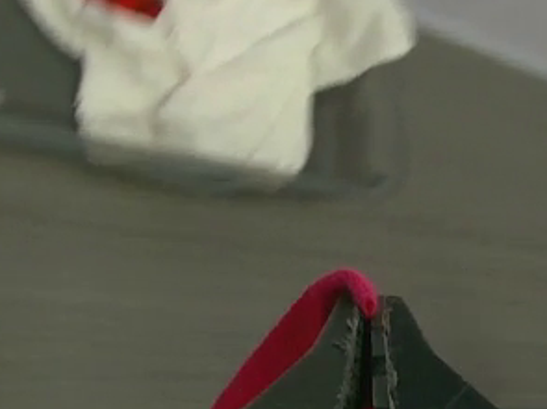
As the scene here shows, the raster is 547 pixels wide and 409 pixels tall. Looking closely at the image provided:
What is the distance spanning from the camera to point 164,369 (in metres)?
0.592

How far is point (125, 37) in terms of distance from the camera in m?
0.617

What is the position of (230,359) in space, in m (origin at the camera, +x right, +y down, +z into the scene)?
(-0.034, 0.131, 0.622)

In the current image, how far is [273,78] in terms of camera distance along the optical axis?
2.239 feet

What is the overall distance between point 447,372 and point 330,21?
65.2 cm

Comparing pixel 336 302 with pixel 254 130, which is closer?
pixel 336 302

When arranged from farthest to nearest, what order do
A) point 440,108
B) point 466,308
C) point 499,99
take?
1. point 499,99
2. point 440,108
3. point 466,308

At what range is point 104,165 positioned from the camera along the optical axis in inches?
24.50

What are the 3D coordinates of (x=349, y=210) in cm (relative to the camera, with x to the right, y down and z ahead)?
(7.8, 0.6, 73.4)

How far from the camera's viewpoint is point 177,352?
0.602 m

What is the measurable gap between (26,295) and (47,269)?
2.4 cm

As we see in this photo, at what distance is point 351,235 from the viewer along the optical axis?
72.6 cm

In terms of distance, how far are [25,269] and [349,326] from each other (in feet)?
1.594

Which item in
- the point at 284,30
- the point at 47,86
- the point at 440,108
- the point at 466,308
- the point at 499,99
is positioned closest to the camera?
the point at 47,86

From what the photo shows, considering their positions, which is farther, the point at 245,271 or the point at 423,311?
the point at 423,311

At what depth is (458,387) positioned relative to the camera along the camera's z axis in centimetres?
9.1

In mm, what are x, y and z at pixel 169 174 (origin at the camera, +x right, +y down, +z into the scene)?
(-87, -25, 645)

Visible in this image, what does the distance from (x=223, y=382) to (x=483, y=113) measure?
0.487 m

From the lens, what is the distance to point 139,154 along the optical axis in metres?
0.607

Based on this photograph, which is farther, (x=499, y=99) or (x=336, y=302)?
(x=499, y=99)

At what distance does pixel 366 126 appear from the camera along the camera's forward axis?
2.533 ft

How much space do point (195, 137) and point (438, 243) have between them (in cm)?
30.4

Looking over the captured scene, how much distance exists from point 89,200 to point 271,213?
0.539 feet
